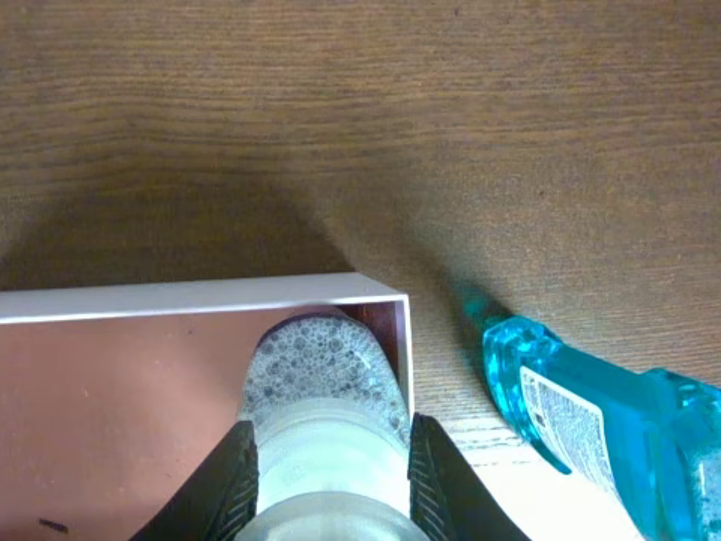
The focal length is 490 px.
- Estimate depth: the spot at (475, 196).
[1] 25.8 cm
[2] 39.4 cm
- [1] 25.8 cm
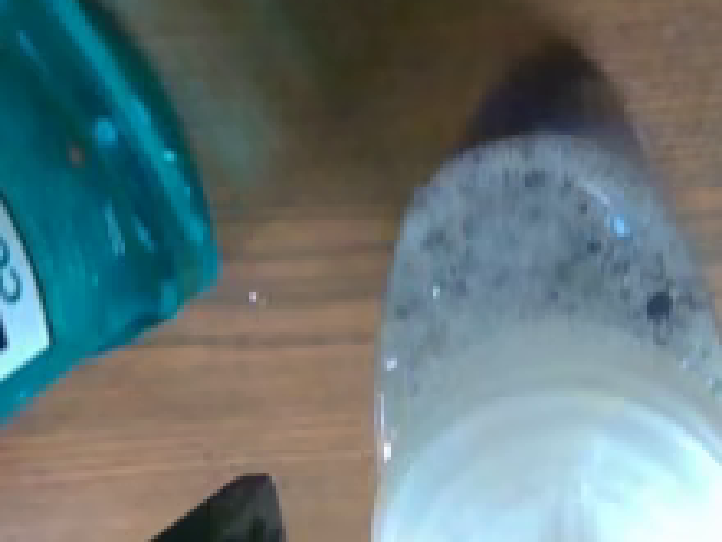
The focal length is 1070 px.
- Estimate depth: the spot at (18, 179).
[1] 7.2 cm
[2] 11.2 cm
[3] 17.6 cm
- [3] 17.6 cm
